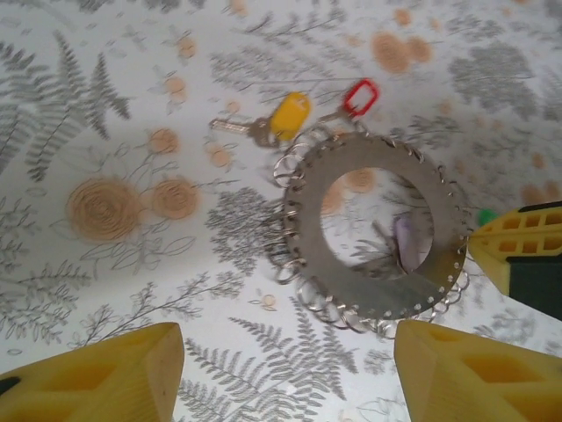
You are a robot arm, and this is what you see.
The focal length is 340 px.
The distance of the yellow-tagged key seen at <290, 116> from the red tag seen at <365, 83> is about 9 centimetres.
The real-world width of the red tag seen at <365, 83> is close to 2 centimetres.
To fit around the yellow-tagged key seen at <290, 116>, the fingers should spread 2 centimetres.
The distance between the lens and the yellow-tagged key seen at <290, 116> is 27 centimetres.
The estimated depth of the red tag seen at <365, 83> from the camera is 31 centimetres.
